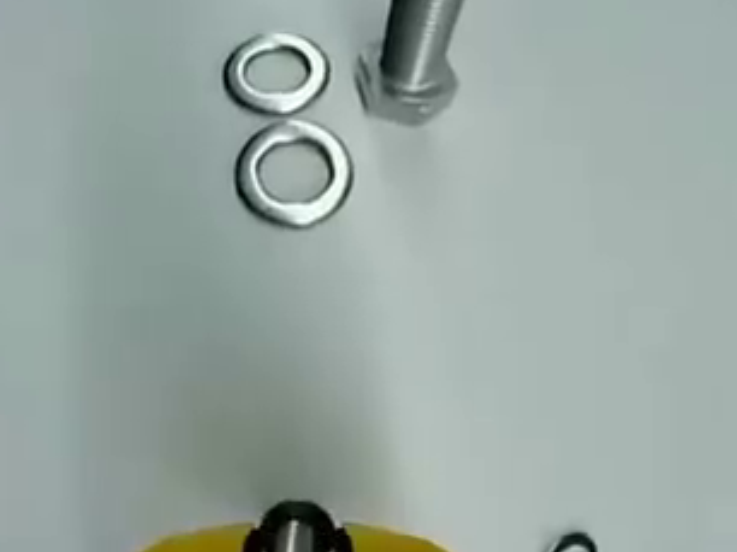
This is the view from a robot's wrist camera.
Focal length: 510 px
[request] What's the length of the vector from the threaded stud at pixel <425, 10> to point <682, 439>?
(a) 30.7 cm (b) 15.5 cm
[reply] b
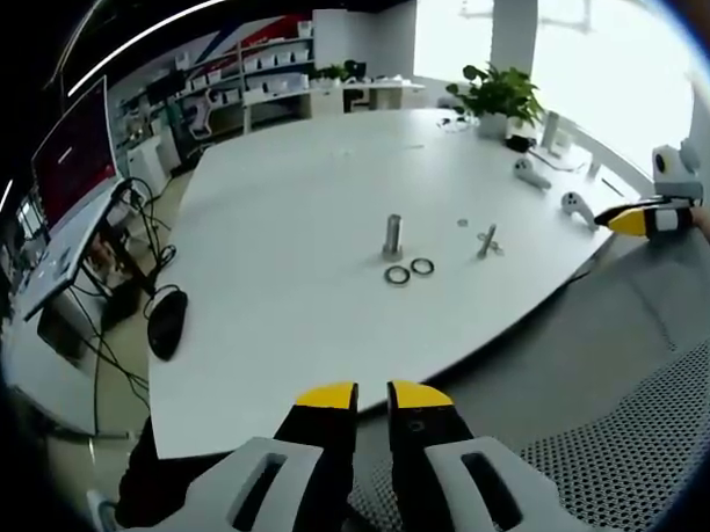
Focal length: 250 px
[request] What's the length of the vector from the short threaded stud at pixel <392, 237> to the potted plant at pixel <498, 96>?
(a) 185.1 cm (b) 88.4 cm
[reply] b
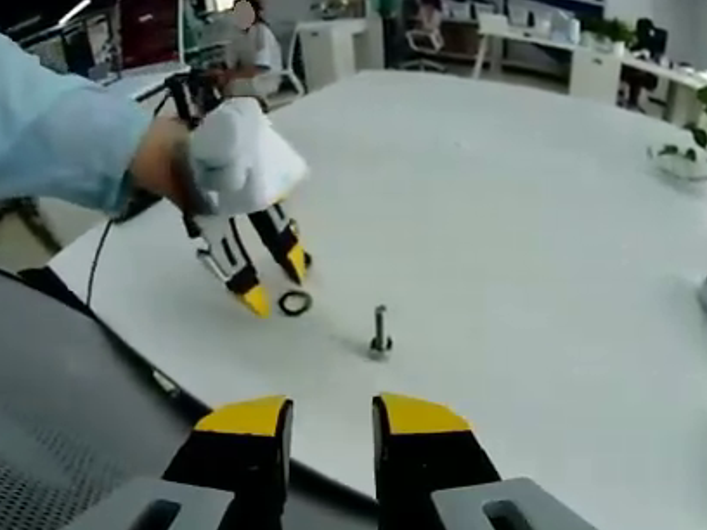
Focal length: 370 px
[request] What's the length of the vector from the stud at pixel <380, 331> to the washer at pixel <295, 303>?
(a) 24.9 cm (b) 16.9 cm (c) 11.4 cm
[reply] c
